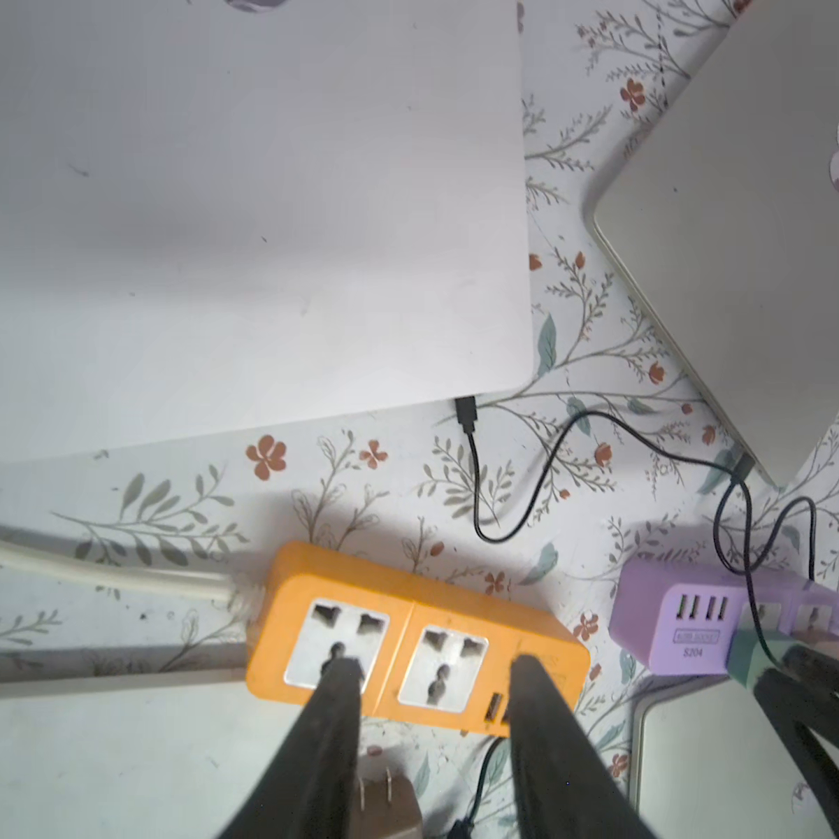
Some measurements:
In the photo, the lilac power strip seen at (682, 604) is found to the right of the gripper.
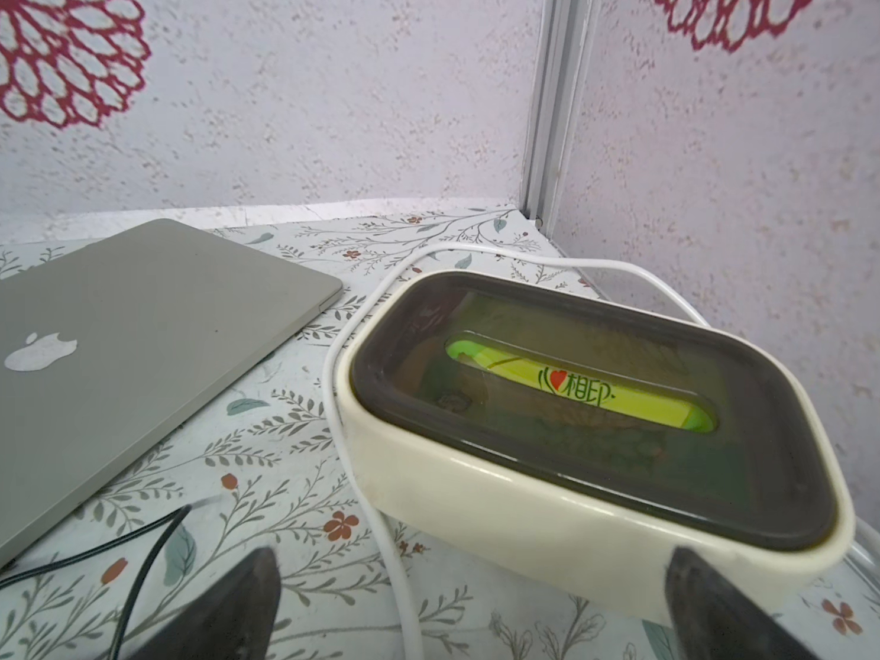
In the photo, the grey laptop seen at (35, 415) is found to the left of the gripper.
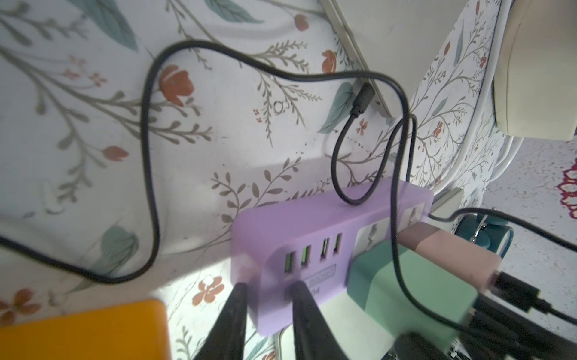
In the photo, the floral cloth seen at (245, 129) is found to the left of the gripper.
